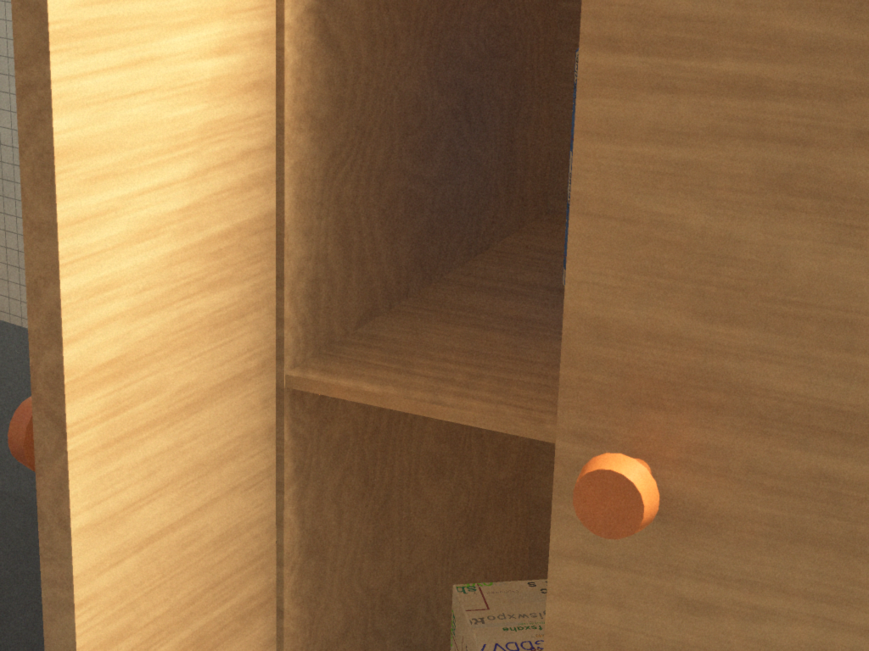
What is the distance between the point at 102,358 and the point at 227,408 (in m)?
0.076

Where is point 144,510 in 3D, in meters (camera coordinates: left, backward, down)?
(0.098, -0.567, 0.062)

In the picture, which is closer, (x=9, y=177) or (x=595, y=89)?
(x=595, y=89)

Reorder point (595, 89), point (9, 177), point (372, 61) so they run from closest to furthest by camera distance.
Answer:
point (595, 89) → point (372, 61) → point (9, 177)

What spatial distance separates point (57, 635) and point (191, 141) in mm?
168

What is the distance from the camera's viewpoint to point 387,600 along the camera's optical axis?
2.444 feet

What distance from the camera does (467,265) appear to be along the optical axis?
75.7 cm

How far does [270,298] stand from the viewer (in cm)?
60.9

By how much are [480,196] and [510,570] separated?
8.90 inches

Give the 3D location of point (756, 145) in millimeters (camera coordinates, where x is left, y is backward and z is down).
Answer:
(-97, -505, -54)

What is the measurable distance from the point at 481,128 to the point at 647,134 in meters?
0.239

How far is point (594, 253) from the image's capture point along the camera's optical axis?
53.8 cm

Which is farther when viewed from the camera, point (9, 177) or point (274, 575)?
point (9, 177)

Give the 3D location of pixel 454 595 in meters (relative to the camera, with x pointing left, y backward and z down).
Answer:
(-0.009, -0.765, 0.123)

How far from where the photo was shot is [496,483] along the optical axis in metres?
0.847

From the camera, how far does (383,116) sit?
66.0 cm

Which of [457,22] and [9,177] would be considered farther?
[9,177]

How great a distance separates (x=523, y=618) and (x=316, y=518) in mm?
124

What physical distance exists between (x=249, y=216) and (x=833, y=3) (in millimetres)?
214

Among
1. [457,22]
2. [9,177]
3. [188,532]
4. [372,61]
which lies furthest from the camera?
[9,177]

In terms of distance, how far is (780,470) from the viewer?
1.745ft

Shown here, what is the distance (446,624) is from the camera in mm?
816

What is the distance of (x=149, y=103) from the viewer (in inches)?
20.79
